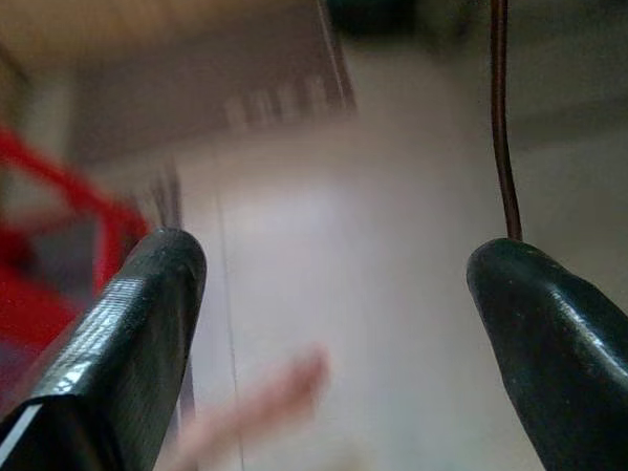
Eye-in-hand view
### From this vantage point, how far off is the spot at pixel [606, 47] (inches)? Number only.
35.6

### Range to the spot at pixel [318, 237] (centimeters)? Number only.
86.1

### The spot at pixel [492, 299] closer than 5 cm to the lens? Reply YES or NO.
NO

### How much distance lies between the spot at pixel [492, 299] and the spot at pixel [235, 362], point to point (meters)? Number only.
0.759

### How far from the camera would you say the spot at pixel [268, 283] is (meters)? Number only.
0.843

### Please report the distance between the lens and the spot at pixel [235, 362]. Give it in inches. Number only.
31.2

